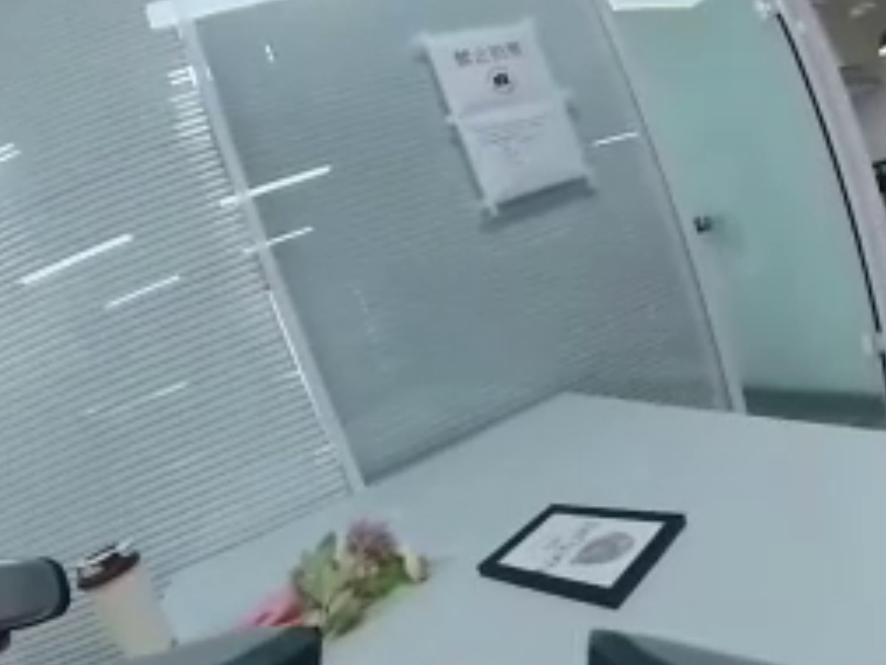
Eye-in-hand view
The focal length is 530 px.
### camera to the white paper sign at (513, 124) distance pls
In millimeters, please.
1246 millimeters.

